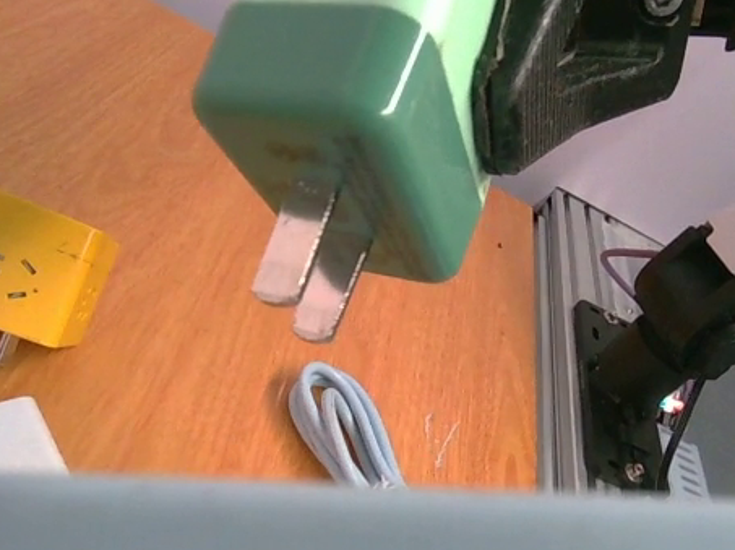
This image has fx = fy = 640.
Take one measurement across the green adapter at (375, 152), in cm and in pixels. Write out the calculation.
Physical size ≈ 3.3 cm
Edge pixels: (226, 152), (476, 152)
Size in pixels = 476 − 226 = 250 px
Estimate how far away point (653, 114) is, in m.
0.684
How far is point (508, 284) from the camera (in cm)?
57.6
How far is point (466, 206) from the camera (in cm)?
9.1
